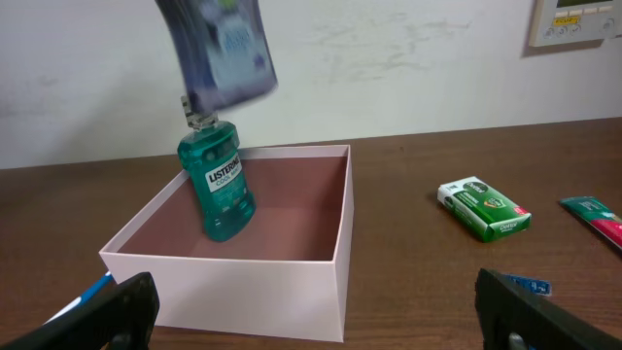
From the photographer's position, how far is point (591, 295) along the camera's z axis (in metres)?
0.27

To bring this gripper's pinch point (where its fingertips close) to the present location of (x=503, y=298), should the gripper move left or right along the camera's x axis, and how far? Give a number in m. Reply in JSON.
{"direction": "right", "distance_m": 0.048}

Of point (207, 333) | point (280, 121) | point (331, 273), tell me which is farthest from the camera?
point (280, 121)

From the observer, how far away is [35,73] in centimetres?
60.9

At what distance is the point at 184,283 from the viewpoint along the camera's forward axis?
0.813 ft

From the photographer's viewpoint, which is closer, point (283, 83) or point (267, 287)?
point (267, 287)

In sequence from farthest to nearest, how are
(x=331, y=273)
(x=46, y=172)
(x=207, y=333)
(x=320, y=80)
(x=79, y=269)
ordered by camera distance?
(x=46, y=172) > (x=320, y=80) > (x=79, y=269) > (x=207, y=333) > (x=331, y=273)

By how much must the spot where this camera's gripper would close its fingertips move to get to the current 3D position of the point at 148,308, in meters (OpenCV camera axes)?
(-0.047, 0.005, -0.002)

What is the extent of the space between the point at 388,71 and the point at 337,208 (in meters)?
0.29

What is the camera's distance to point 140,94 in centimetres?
61.7

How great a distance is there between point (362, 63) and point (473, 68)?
0.20m

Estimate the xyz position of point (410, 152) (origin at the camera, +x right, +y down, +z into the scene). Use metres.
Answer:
(0.179, -0.038, 0.552)

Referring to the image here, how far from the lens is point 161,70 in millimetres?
590

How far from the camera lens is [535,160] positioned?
0.48 metres

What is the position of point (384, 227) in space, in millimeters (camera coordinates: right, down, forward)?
(92, 64, 381)

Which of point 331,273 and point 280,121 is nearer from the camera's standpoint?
point 331,273

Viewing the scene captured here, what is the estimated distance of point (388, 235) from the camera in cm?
36.8

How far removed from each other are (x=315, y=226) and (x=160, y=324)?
0.20 m

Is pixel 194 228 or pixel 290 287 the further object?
pixel 194 228

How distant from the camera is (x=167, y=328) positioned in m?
0.29

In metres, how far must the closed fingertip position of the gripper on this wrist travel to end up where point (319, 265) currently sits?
0.12

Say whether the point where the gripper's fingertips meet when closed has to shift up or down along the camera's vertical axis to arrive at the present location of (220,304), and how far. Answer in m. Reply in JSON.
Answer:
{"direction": "down", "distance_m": 0.072}

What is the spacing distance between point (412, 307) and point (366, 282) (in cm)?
4.8

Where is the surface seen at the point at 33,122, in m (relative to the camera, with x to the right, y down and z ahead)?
(-0.583, -0.110, 0.663)

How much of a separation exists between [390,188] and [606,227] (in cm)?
23.5

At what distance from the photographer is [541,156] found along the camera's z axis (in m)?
0.49

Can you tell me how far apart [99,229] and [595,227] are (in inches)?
24.32
